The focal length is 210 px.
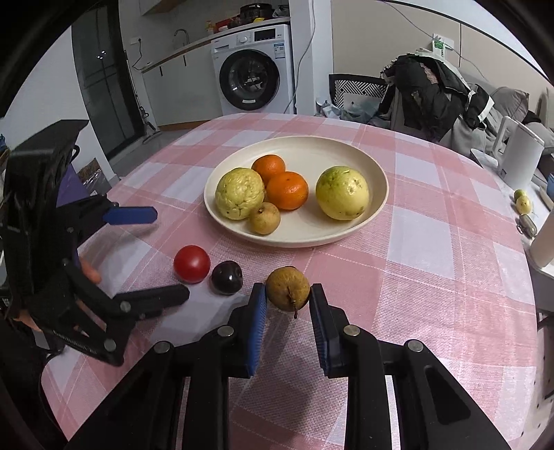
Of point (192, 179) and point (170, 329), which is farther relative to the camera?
point (192, 179)

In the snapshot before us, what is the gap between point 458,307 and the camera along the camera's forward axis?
0.131 metres

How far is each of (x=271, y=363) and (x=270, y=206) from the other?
12.7 centimetres

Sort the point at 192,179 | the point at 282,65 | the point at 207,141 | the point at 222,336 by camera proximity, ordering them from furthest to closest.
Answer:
the point at 282,65 > the point at 207,141 > the point at 192,179 > the point at 222,336

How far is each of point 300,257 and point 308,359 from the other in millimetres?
85

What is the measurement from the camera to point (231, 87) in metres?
1.325

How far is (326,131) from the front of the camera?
0.358 metres

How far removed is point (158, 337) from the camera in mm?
135

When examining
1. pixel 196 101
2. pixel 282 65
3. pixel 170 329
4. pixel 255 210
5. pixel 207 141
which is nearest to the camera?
pixel 170 329

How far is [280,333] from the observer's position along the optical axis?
0.456 ft

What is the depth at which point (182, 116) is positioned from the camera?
6.300 feet

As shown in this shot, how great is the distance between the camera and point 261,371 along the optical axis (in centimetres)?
12.1

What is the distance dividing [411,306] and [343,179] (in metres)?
0.120

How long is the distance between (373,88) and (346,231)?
1.832 m

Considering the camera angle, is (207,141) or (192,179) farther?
(207,141)

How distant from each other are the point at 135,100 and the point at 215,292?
2.873 m

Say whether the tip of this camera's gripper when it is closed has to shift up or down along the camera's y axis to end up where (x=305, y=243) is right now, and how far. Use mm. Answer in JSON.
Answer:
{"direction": "up", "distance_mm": 32}

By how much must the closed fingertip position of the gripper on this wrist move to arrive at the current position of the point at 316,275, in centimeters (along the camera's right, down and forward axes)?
(2.3, -0.7, 3.9)

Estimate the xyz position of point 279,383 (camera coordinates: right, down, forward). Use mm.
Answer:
(-4, 95, 115)

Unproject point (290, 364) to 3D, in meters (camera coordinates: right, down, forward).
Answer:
(0.003, 0.085, 0.123)

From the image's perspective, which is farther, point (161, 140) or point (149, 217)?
point (161, 140)

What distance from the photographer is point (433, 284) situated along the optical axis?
0.491 ft

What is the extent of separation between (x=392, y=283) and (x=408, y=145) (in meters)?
0.298

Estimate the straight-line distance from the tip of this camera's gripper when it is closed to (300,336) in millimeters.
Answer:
34

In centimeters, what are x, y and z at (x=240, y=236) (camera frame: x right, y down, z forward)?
(-3.8, -0.2, 17.4)

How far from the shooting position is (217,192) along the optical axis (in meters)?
0.190

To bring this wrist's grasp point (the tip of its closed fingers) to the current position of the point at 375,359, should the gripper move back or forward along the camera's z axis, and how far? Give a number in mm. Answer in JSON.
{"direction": "back", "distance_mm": 69}
